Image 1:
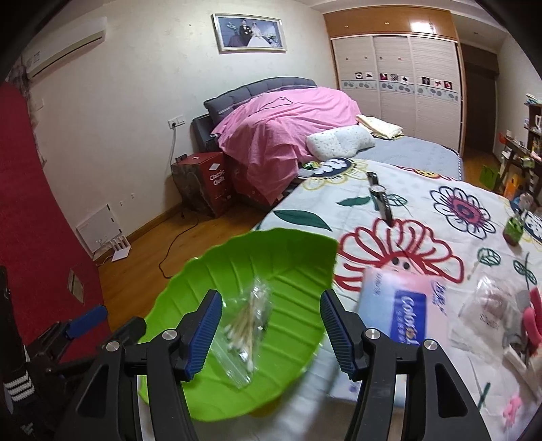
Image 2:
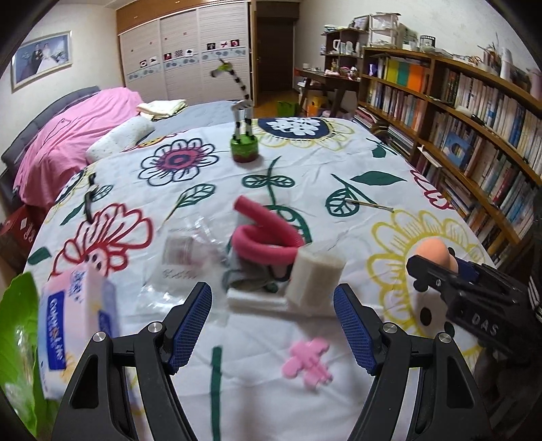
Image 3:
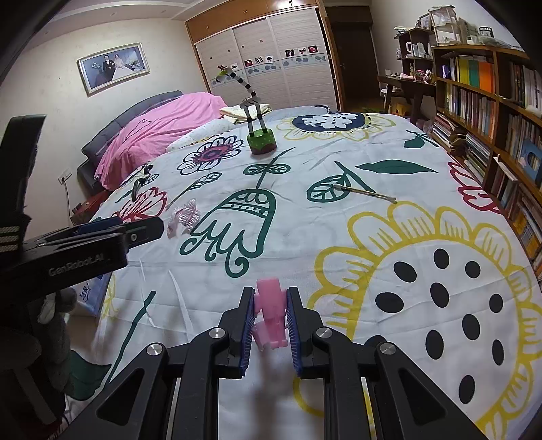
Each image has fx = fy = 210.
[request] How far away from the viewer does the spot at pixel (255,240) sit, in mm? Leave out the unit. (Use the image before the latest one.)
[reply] 168
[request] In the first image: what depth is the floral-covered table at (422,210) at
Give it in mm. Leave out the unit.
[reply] 290
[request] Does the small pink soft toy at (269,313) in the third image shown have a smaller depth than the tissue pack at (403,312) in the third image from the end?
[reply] Yes
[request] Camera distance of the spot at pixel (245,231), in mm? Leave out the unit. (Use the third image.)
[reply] 206
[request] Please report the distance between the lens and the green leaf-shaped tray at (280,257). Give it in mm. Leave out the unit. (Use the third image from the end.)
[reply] 259
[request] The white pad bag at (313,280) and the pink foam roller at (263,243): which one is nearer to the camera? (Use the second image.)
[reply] white pad bag
